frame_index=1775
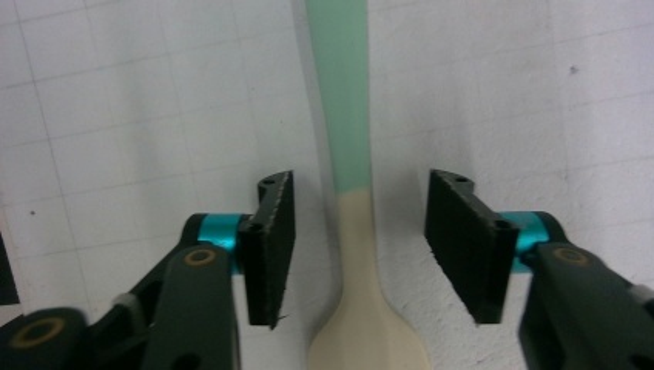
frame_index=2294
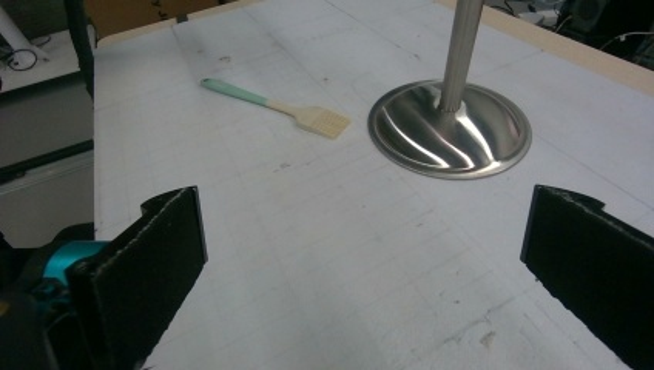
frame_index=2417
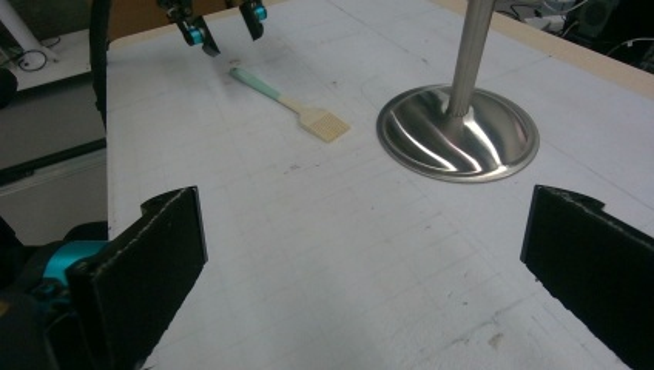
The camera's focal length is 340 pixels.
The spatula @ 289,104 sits 0.375 meters from the camera.
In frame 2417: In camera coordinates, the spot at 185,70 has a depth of 0.457 meters.
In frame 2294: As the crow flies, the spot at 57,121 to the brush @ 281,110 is 1.690 meters.
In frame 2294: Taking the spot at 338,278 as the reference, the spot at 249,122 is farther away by 0.127 meters.
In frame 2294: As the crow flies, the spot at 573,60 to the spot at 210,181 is 0.411 meters.
